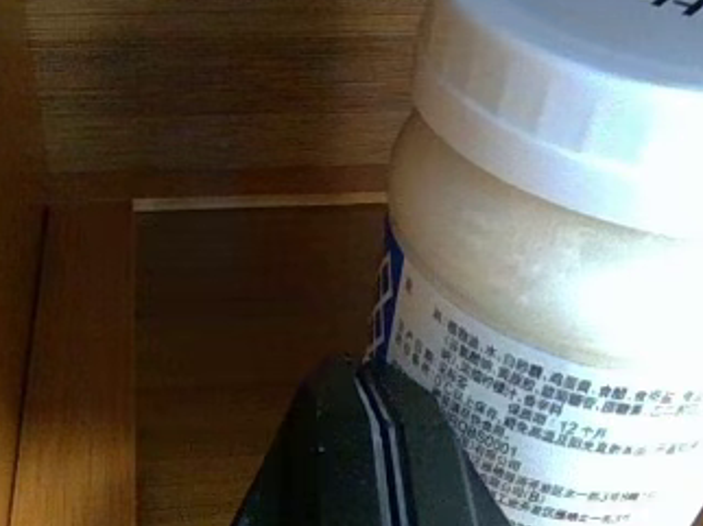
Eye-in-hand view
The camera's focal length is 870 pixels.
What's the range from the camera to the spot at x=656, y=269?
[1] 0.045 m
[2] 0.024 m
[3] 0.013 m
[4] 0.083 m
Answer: [4]
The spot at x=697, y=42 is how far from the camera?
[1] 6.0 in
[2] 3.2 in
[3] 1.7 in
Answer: [2]
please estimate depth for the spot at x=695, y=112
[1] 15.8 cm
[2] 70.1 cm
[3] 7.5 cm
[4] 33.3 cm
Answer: [3]
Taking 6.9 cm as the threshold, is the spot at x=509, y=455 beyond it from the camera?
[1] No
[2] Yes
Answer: [2]
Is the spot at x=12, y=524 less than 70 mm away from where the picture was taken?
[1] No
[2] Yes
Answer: [1]
